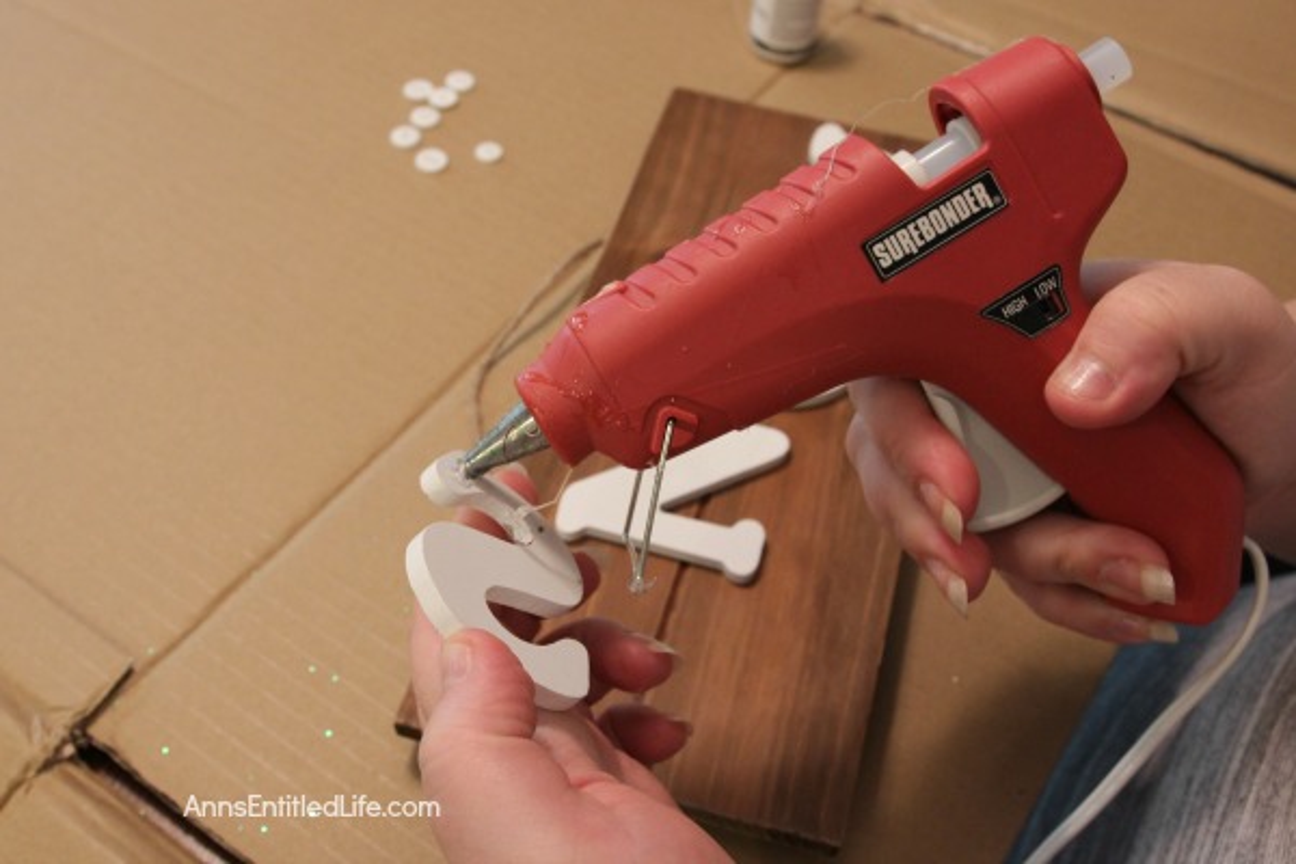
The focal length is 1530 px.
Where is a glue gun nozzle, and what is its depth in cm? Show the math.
Pixel: (506, 443)
Opposite edges: (465, 471), (536, 424)
Apparent size = √((536 − 465)² + (471 − 424)²) = 85 px
Physical size ≈ 2.1 cm
Distance = focal length × physical size ÷ apparent size = 1530 × 2.1 ÷ 85 = 37.8 cm
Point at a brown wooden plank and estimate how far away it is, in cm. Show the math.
Pixel: (813, 558)
Opposite edges: (703, 98), (787, 837)
Apparent size = √((787 − 703)² + (837 − 98)²) = 744 px
Physical size ≈ 24.8 cm
Distance = focal length × physical size ÷ apparent size = 1530 × 24.8 ÷ 744 = 51.0 cm
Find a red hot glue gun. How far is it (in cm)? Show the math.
Pixel: (899, 312)
Opposite edges: (575, 312), (1087, 312)
Apparent size = 1087 − 575 = 512 px
Physical size ≈ 12.5 cm
Distance = focal length × physical size ÷ apparent size = 1530 × 12.5 ÷ 512 = 37.4 cm
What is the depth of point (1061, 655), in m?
0.53
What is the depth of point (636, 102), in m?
0.71
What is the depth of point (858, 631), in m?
0.51
